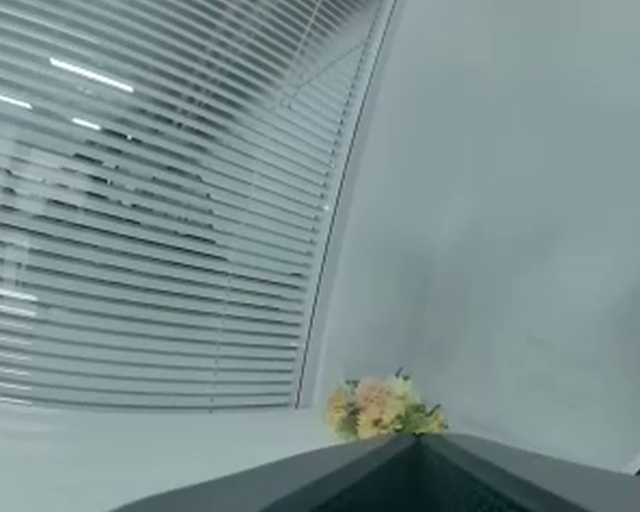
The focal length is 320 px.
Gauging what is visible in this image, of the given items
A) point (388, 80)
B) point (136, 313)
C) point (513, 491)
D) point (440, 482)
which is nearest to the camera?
point (513, 491)

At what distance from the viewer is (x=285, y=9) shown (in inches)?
22.70

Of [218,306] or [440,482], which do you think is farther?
[218,306]

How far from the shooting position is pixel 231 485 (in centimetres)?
7.3

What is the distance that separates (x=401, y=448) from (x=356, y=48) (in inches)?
30.46

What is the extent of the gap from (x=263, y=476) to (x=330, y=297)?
0.571 metres

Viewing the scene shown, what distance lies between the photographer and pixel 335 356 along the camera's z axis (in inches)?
25.28

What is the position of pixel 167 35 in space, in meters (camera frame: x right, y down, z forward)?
(-0.268, -0.352, 0.490)

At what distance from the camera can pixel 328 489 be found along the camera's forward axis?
0.222 feet

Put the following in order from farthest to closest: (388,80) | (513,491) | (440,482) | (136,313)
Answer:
(388,80), (136,313), (440,482), (513,491)

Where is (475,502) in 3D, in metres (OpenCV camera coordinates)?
(0.035, 0.064, 0.064)

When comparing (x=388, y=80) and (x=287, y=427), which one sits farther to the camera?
(x=388, y=80)

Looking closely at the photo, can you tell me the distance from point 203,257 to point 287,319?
18.1 cm

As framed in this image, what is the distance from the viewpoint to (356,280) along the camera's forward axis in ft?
2.220

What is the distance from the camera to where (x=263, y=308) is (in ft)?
1.919

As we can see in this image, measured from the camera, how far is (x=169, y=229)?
1.692 ft

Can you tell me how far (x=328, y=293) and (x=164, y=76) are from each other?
470mm

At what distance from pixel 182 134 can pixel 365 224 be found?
1.249ft

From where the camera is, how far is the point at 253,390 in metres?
0.568

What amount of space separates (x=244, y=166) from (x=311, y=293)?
256 millimetres

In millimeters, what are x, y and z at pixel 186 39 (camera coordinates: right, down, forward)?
(-239, -351, 504)

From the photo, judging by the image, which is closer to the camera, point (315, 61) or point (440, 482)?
point (440, 482)

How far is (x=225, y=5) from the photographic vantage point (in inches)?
20.65
